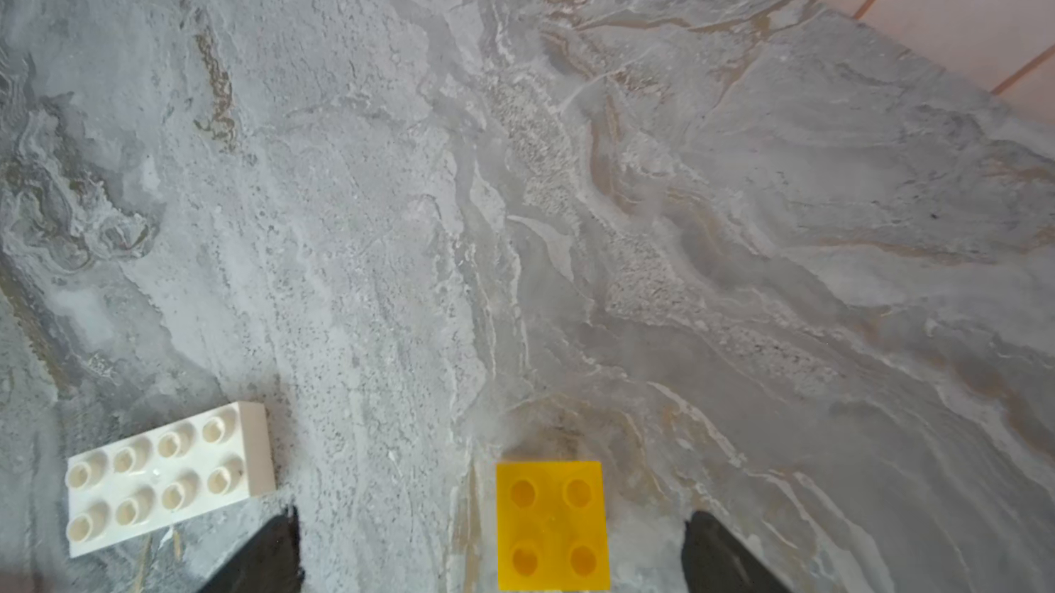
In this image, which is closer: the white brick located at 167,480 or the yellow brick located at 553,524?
The yellow brick
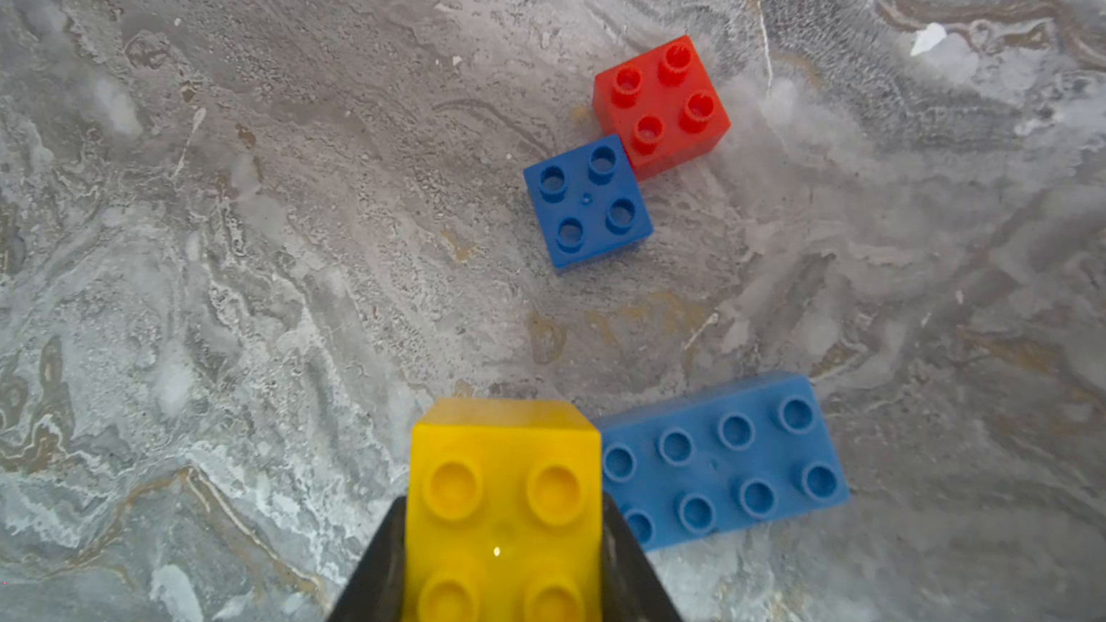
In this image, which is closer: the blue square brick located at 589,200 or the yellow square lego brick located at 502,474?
The yellow square lego brick
